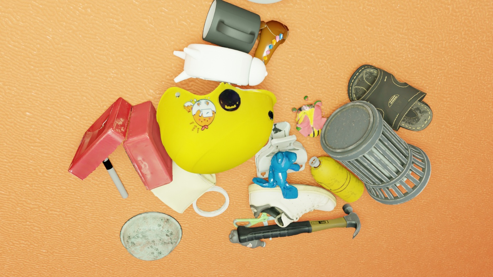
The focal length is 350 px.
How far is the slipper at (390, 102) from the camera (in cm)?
81.9
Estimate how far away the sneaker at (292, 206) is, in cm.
88.9
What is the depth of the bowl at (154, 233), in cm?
90.7
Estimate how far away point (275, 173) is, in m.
0.760
